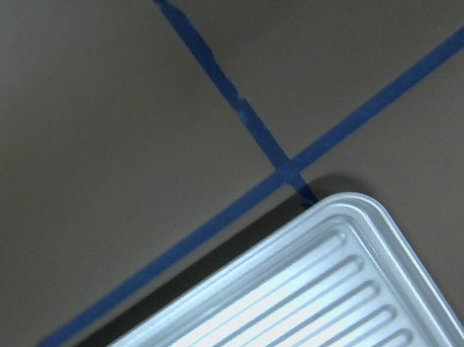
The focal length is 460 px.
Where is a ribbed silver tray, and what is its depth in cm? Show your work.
Location: (332, 298)
Opposite edges: (111, 344), (454, 314)
Span in pixels = √((454 - 111)² + (344 - 314)²) = 344 px
Physical span ≈ 21.8 cm
Distance from the camera = focal length × physical span / span in pixels = 460 × 21.8 / 344 = 29.2 cm
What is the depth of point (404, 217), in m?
0.28
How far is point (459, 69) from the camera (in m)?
0.27
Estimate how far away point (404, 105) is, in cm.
27.4
